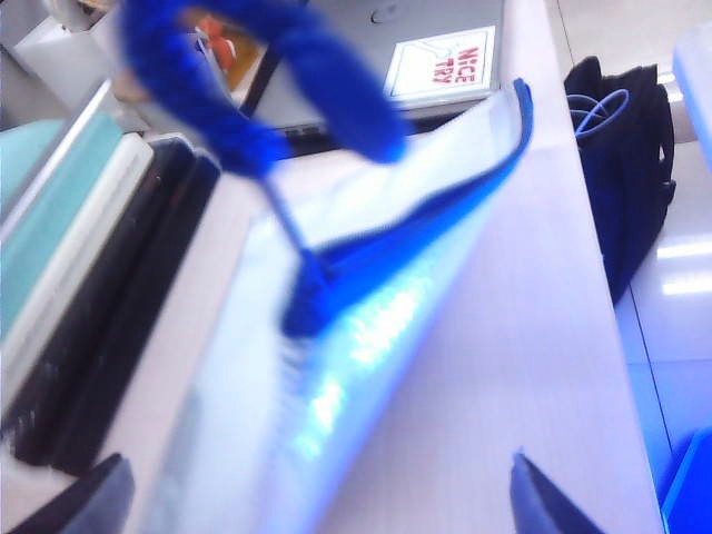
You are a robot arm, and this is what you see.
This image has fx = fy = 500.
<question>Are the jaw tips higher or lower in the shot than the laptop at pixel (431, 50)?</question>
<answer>Lower.</answer>
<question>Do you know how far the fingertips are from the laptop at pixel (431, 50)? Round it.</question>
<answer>About 0.44 m.</answer>
